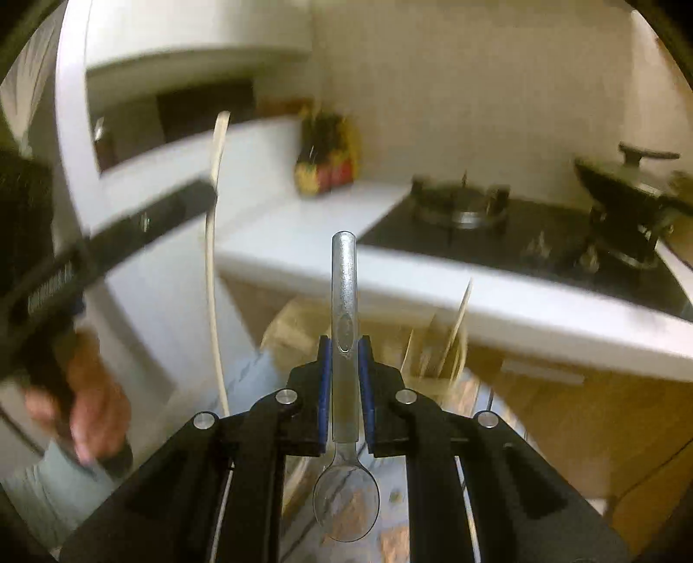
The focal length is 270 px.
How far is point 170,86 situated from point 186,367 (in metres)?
0.87

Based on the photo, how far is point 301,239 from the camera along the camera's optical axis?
1.722 feet

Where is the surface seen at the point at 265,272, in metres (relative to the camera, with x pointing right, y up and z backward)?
(-0.151, 0.017, -0.487)

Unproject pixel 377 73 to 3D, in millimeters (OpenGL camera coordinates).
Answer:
(102, 672, -662)

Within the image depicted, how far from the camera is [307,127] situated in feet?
2.19

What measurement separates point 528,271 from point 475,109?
22.36 inches

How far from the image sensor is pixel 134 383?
1.403ft

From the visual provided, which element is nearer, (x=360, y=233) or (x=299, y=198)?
(x=360, y=233)

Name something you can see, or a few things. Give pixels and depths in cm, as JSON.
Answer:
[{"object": "metal spoon", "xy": [345, 303], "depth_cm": 12.1}]

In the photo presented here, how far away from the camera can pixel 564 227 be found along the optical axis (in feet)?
1.41

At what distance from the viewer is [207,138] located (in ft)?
1.61

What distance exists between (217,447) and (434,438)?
0.06m

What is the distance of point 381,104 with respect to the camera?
724 mm

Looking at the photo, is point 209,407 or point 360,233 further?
point 360,233

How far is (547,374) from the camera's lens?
0.960 feet

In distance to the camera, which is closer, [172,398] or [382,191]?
[172,398]

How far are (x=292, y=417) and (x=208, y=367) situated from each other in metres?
0.68

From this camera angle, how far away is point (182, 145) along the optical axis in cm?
44.3
